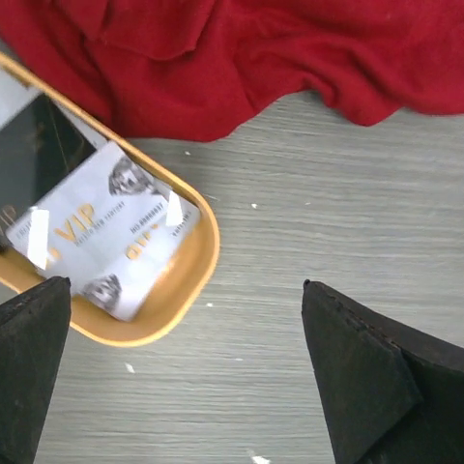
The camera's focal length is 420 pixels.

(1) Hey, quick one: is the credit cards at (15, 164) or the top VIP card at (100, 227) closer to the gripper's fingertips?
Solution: top VIP card
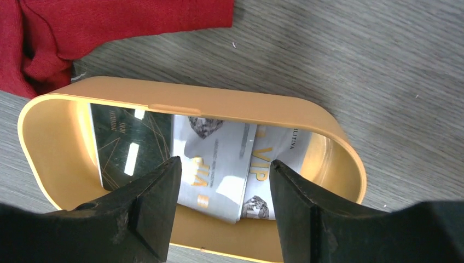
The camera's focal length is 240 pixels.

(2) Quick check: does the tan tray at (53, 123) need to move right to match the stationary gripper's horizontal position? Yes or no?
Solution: Yes
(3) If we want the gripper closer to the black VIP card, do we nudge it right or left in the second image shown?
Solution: left
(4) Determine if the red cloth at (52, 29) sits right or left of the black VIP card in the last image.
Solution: left
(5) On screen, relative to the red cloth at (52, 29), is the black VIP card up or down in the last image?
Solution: down
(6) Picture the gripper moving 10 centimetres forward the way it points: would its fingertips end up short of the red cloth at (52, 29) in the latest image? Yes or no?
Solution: No
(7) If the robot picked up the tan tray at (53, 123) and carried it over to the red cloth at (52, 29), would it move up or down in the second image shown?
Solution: up
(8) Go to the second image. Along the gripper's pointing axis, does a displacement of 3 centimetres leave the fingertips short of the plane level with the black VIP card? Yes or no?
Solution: No
